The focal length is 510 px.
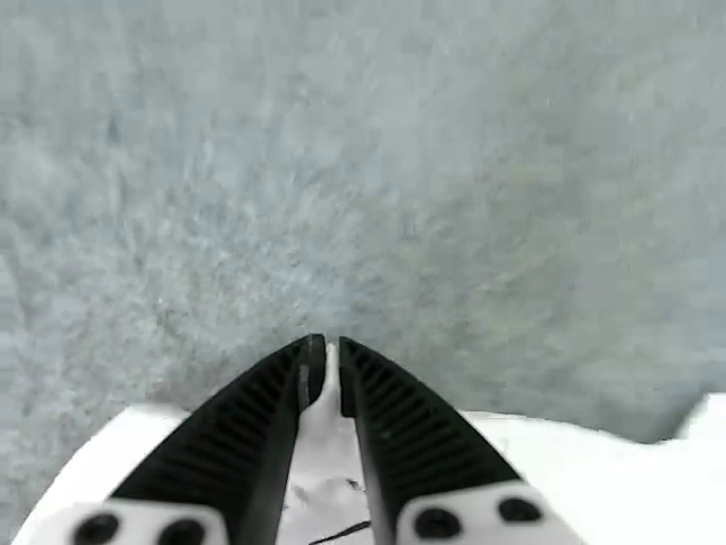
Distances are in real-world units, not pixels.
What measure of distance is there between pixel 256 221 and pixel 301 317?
0.037 meters

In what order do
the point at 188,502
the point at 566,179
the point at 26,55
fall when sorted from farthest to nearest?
the point at 566,179, the point at 26,55, the point at 188,502

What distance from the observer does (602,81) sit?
0.642 ft

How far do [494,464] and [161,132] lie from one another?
14.8 centimetres

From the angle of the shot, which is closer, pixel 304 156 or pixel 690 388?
pixel 304 156

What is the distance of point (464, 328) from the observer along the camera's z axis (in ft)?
0.652

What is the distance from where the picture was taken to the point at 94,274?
167 mm

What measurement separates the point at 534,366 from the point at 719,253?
9.9cm

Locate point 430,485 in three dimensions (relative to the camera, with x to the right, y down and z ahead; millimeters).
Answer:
(13, 35, 83)

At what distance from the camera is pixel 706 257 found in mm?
224

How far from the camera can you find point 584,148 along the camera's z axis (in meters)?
0.199

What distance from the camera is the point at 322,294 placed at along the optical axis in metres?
0.182

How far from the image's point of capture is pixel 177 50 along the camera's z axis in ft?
0.567

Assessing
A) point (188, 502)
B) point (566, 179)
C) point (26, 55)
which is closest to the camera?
point (188, 502)

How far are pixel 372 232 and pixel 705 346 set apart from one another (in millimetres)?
169

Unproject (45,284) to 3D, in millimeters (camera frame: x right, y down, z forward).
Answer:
(-96, 6, 165)

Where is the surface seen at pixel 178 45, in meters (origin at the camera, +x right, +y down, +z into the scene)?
(-0.057, -0.073, 0.173)

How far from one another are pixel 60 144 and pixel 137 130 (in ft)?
0.080

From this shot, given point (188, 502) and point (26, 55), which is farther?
point (26, 55)

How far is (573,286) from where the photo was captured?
0.684ft

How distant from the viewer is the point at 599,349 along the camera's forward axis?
0.218 m

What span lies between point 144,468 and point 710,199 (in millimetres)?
237

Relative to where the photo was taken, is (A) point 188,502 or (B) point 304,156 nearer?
(A) point 188,502
